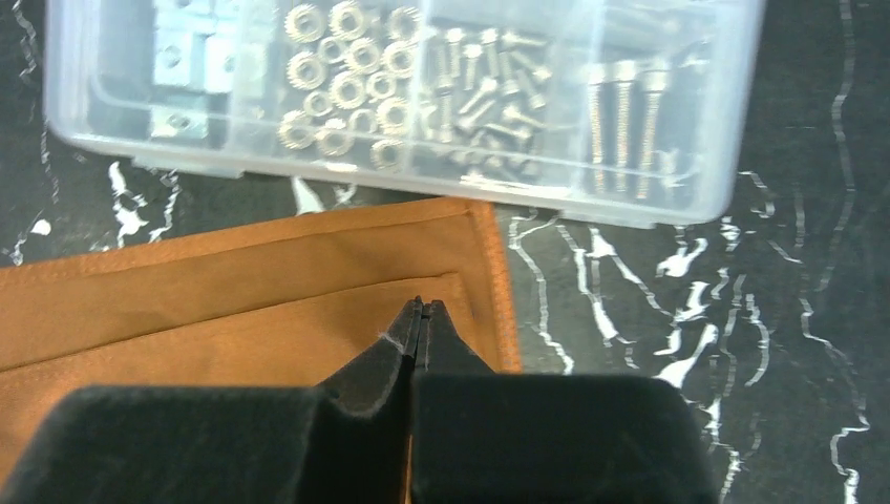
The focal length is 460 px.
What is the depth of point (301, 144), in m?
0.165
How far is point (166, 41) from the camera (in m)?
0.155
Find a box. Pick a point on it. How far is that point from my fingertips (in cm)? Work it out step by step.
Where the fingertips would meet: at (421, 310), depth: about 14.9 cm
Box: at (557, 104), depth: about 17.1 cm
Ahead = object depth - fingertip depth = 17.1 - 14.9 = 2.2 cm
Right of the fingertips: about 5.0 cm
Down from the fingertips: about -7.5 cm
Total distance = sqrt(ahead^2 + right^2 + down^2) = sqrt(2.2^2 + 5.0^2 + (-7.5)^2) = 9.3 cm
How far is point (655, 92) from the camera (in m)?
0.173
